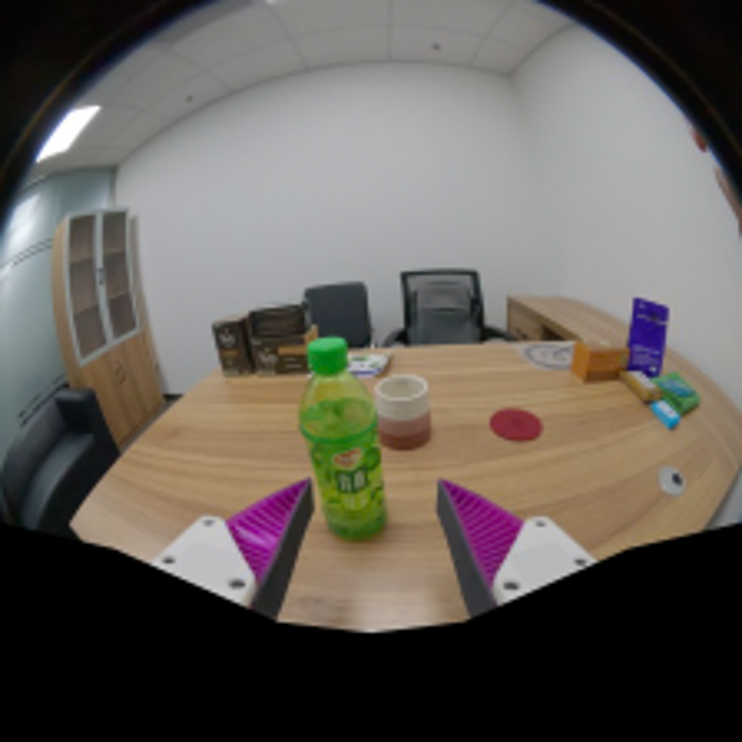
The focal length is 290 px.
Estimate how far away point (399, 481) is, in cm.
32.0
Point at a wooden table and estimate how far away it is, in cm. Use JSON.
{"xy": [200, 465], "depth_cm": 36.7}
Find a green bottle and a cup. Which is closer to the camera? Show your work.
Green bottle: at (342, 442), depth: about 19.5 cm
Cup: at (405, 412), depth: about 35.2 cm
Compare the depths: 19.5 < 35.2
Closer: green bottle
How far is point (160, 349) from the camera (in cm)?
204.7
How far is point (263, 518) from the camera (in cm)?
10.6
